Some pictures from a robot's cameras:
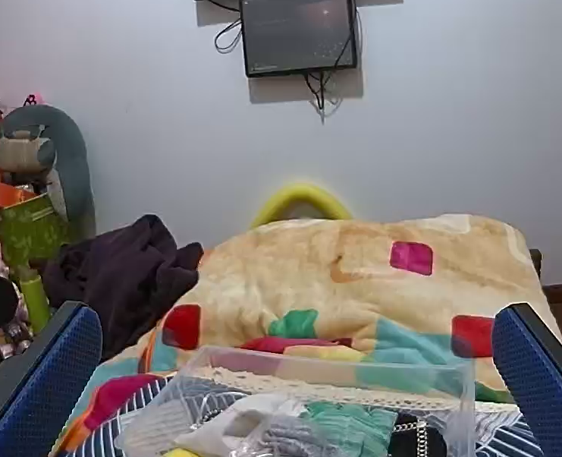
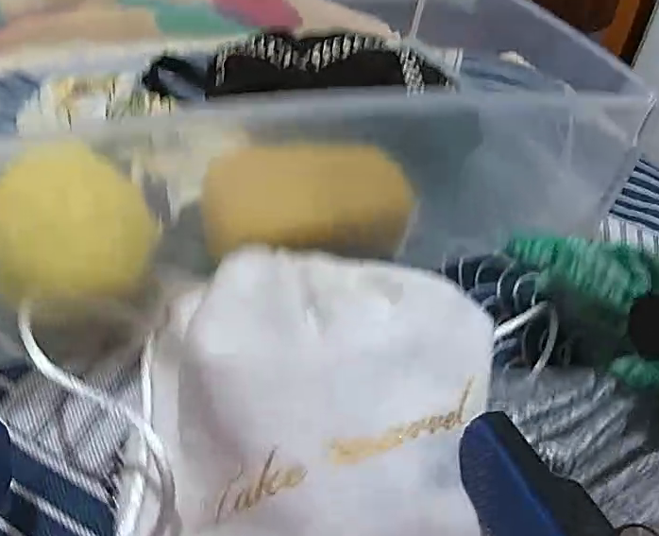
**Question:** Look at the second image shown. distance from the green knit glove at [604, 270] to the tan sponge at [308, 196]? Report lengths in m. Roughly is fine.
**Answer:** I get 0.1m.

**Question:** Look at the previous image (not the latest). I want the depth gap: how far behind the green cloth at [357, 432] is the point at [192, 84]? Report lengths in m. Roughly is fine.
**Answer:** It's 1.4m farther away.

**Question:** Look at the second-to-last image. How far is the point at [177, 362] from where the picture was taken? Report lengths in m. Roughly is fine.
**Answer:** Its depth is about 0.8m.

